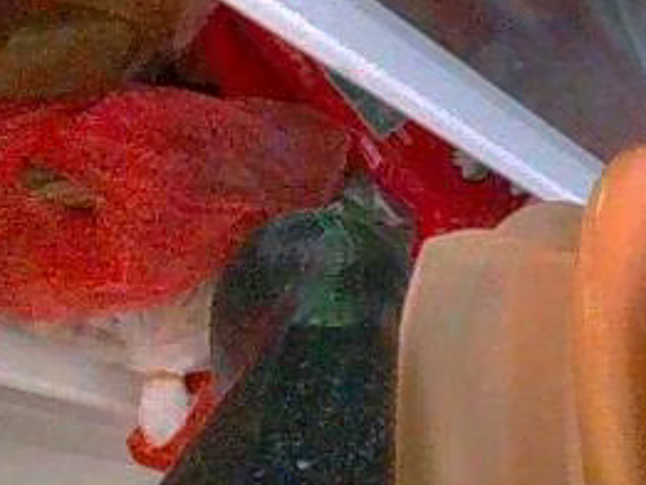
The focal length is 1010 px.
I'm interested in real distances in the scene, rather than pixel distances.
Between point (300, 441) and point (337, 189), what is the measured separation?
0.350 metres

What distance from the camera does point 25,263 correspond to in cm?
37.5

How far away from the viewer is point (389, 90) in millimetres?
294

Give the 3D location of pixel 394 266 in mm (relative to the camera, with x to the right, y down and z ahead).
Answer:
(7, 2, 95)

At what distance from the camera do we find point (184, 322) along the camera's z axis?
1.339 feet

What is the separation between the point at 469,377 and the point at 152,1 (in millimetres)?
328

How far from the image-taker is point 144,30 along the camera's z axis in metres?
0.388

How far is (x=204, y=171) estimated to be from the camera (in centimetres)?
38.1

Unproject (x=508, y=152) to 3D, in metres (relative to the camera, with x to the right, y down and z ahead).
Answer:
(0.063, -0.031, 0.335)

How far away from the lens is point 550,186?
353mm

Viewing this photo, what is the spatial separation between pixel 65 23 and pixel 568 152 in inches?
7.49

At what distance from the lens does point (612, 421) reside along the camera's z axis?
7.3 centimetres

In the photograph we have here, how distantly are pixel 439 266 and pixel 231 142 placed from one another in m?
0.292

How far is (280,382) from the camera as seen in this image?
72mm

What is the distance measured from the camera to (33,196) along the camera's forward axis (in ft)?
1.217

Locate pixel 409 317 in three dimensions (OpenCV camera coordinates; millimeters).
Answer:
(8, 7, 92)
